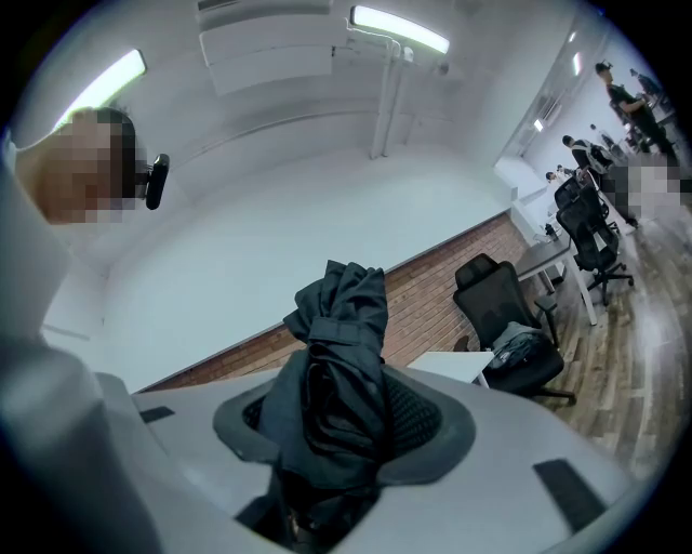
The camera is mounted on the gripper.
I want the one farther from the camera, the spot at pixel (380, 168) or the spot at pixel (386, 352). Tell me briefly.
Answer:
The more distant is the spot at pixel (380, 168).
I want the one farther from the camera, the spot at pixel (266, 261) or the spot at pixel (250, 317). Tell me briefly.
Answer:
The more distant is the spot at pixel (266, 261).
I want the one farther from the camera, the spot at pixel (395, 186) or the spot at pixel (346, 214). Tell me briefly.
Answer:
The more distant is the spot at pixel (395, 186).
Does the spot at pixel (370, 134) sit beyond the 4.1 m mark from the camera? Answer yes or no.
Answer:
No.
Quick check: how far is the spot at pixel (346, 214) from the spot at pixel (380, 168) in m? Tell me briefly.
Answer:
Estimated: 0.88 m.
The spot at pixel (395, 186) and the spot at pixel (266, 261): distance in m? Tell me briefly.
Answer:
The distance is about 1.43 m.
